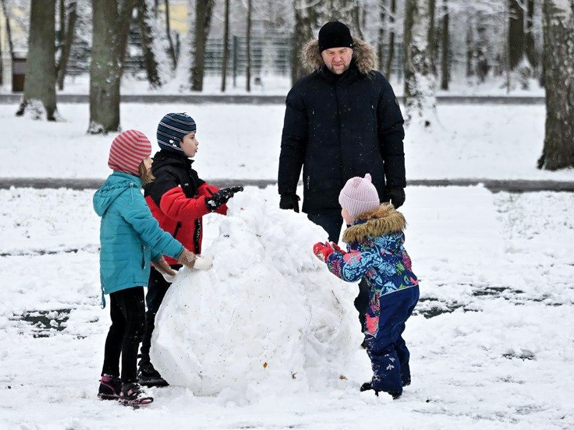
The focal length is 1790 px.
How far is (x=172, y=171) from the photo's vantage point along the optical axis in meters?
10.6

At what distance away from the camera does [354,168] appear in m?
11.5

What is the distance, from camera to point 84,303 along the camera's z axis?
14.5 meters

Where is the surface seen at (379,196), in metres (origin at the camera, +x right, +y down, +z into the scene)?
(0.61, -0.12, 11.72)

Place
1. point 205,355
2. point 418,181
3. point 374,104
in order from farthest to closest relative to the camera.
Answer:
1. point 418,181
2. point 374,104
3. point 205,355

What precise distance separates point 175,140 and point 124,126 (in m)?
28.9

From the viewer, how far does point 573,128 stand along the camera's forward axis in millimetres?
30437

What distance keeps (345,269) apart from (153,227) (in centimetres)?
108

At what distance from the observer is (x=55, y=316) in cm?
1362

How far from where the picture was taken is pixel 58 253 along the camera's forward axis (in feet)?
60.9

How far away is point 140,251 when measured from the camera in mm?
9867

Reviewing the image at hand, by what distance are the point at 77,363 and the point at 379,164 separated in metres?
2.34

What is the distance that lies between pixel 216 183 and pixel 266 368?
63.1 ft

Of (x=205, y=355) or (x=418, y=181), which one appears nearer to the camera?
(x=205, y=355)

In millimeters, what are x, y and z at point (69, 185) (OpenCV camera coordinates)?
(-3417, -465, 28125)

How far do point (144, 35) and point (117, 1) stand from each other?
83.6 ft

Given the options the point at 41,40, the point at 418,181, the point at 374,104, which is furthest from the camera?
the point at 41,40

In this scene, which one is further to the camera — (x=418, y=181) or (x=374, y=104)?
(x=418, y=181)

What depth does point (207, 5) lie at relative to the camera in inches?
2643

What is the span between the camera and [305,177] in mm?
12023

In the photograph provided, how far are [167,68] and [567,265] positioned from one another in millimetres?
48937

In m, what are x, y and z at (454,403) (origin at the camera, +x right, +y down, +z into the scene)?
(0.90, 1.01, 9.59)

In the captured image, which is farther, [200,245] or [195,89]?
[195,89]
